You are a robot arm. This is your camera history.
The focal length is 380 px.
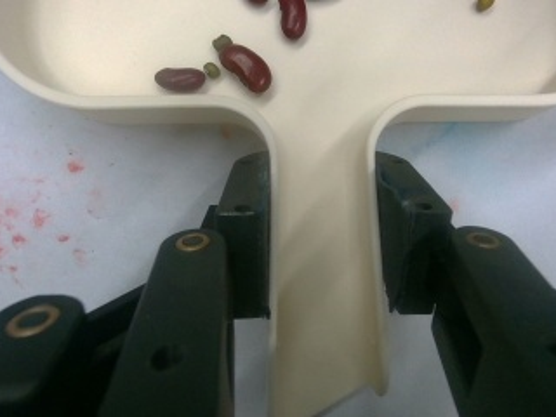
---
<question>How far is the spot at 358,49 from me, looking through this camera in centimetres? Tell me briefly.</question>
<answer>10.7 cm from the camera.</answer>
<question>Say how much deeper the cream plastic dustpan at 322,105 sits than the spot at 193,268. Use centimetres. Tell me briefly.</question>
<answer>Around 4.1 cm deeper.</answer>
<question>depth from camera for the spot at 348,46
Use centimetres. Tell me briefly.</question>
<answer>Close to 10.8 cm.</answer>
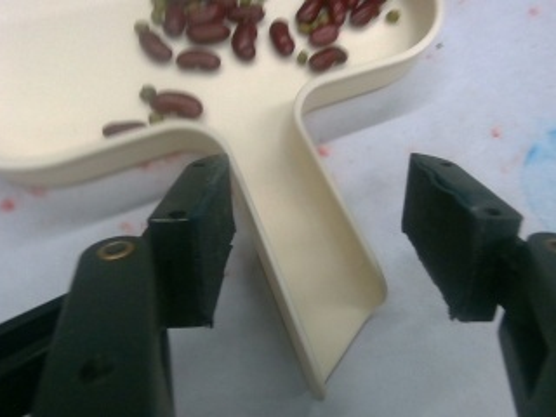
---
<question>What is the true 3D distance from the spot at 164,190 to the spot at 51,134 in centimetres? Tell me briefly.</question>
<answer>Looks like 4.3 cm.</answer>
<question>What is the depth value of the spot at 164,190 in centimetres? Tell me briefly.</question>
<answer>It's about 12.6 cm away.</answer>
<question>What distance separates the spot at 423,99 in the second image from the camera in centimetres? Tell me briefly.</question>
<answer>Estimated at 14.4 cm.</answer>
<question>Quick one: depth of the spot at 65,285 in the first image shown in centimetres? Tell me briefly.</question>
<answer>11.0 cm or so.</answer>
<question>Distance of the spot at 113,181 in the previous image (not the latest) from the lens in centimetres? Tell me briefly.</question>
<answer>The spot at 113,181 in the previous image (not the latest) sits about 11.3 cm away.</answer>
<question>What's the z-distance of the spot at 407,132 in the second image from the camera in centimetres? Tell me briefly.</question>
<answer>The spot at 407,132 in the second image sits about 13.8 cm away.</answer>
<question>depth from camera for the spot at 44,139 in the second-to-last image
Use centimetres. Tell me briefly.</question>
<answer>Somewhere near 11.6 cm.</answer>
